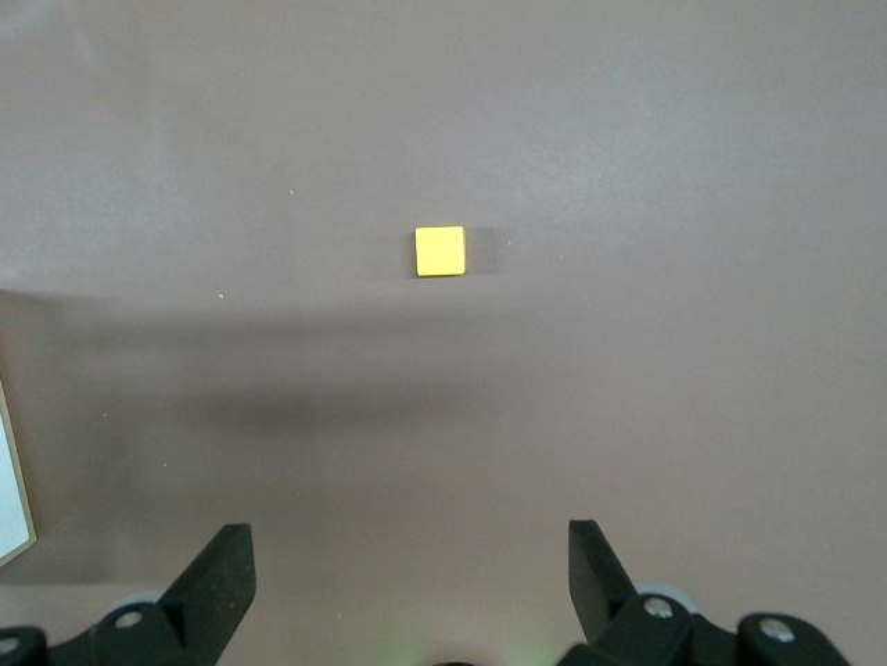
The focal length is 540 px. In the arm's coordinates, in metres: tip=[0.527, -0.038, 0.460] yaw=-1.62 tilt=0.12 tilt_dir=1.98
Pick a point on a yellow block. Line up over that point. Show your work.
Yellow block: at (438, 243)
Spot straight below the gripper: (477, 318)
Error right in the image ~ -0.040 m
Error up in the image ~ 0.086 m
Image right, in the arm's axes = (cos(yaw), sin(yaw)) = (cos(-1.62), sin(-1.62)) = (-0.049, -0.999)
Image up, in the arm's axes = (-sin(yaw), cos(yaw)) = (0.999, -0.049)
Move = error right * image right + error up * image up = -0.040 * (-0.049, -0.999) + 0.086 * (0.999, -0.049) = (0.088, 0.036) m
New position = tip + move = (0.527, -0.038) + (0.088, 0.036) = (0.615, -0.002) m
Length of the move = sqrt(0.088**2 + 0.036**2) = 0.095 m
Lined up already (within 0.02 m)? 0.095 >= 0.02, so no
